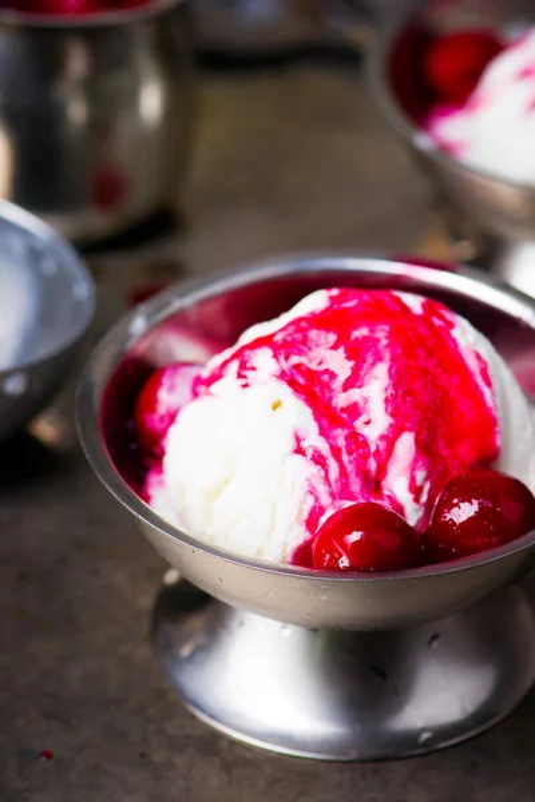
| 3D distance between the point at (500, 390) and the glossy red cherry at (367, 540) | 2.4 inches |
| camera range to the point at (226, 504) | 15.3 inches |
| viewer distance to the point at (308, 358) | 15.8 inches |
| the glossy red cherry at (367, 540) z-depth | 14.3 inches |
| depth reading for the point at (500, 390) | 15.9 inches |
